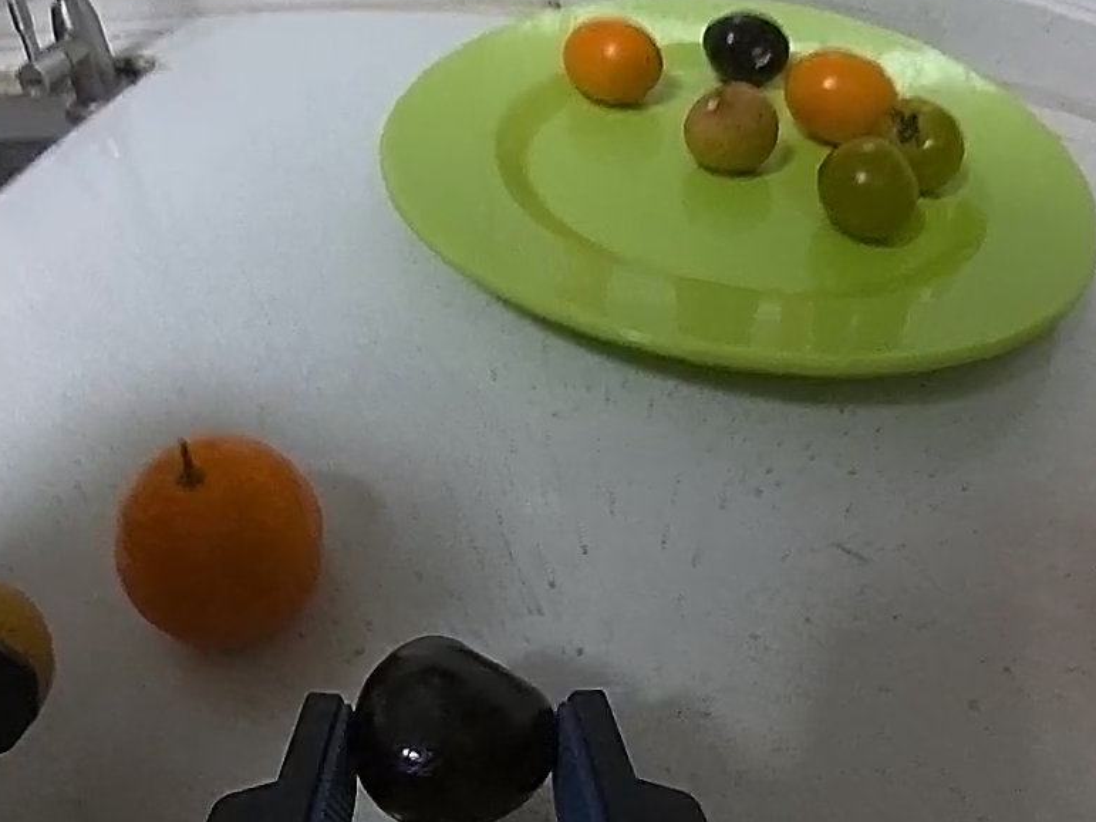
Spin the picture half a turn in its own plane. Which side of the dark fruit at 452,738 is the green fruit at 870,187 on then, left or right?
(1) right
(2) left
2

Which direction word would guide someone correctly about where the green fruit at 870,187 is relative to the dark fruit at 452,738, right or left?
(1) right
(2) left
1

Suppose a depth sensor's output is colored so far things are bright and near things are dark. Which of the dark fruit at 452,738 or the green fruit at 870,187 shows up brighter?
(1) the dark fruit
(2) the green fruit
2

Under the rule 'ignore the dark fruit at 452,738 unless it is the farther of it and the green fruit at 870,187 from the lens', is the dark fruit at 452,738 ignored?
(1) no
(2) yes
2

